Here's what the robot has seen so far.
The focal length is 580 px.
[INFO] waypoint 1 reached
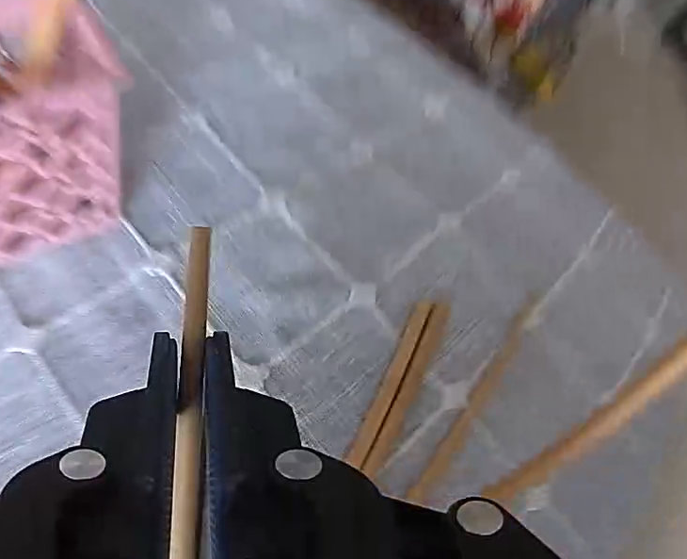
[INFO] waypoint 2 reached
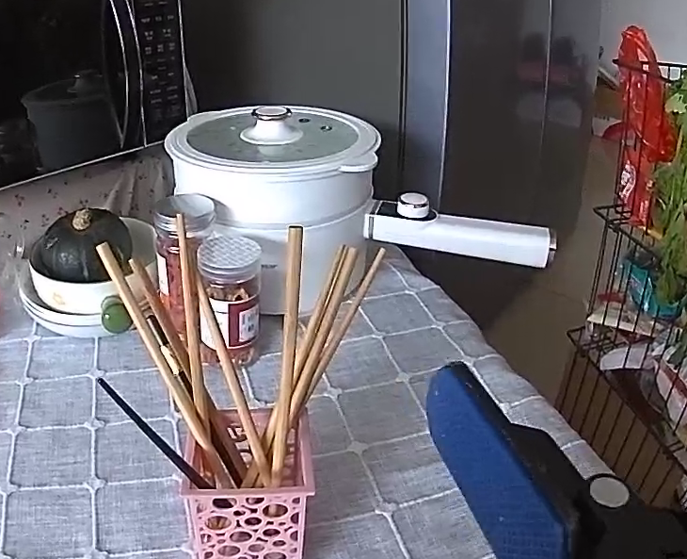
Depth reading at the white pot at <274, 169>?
~0.527 meters

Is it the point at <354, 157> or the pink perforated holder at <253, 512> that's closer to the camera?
the pink perforated holder at <253, 512>

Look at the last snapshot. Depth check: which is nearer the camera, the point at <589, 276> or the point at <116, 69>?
the point at <116, 69>

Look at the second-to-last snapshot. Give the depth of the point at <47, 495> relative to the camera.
~0.065 meters

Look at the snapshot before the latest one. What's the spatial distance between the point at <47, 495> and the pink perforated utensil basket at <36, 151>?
~0.164 meters

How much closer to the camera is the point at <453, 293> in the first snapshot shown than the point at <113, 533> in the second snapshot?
0.069 meters

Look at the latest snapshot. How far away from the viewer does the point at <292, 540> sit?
~0.342 meters

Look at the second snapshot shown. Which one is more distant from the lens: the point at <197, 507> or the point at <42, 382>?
the point at <42, 382>

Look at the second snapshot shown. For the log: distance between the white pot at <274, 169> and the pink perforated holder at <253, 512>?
~0.316 meters

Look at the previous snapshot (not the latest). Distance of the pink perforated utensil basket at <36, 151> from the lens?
~0.189 meters

